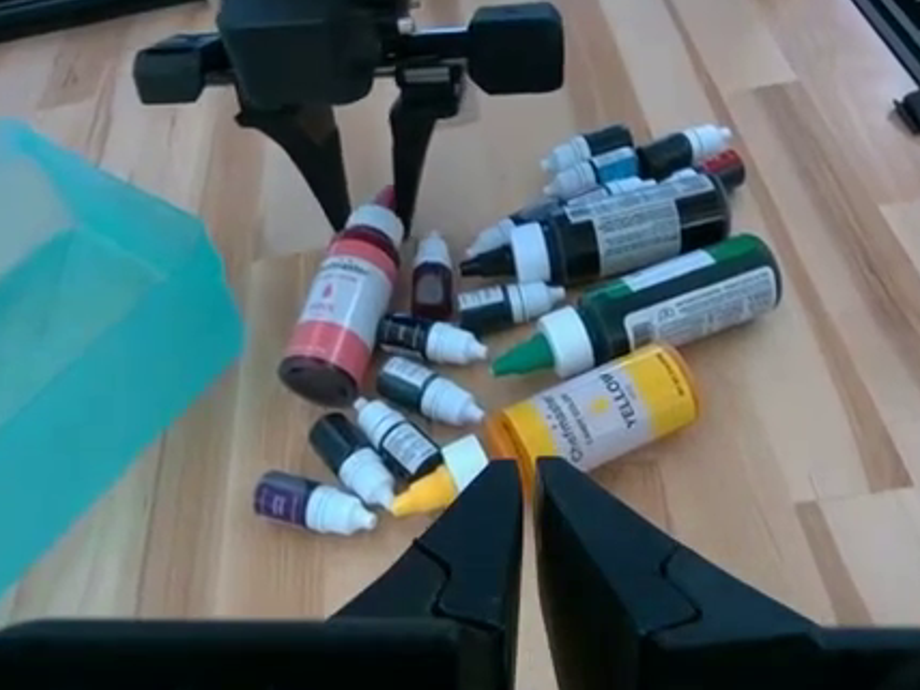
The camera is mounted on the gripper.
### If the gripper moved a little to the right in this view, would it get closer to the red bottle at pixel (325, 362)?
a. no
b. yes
a

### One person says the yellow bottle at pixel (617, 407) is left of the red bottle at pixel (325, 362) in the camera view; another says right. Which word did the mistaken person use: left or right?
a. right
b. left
b

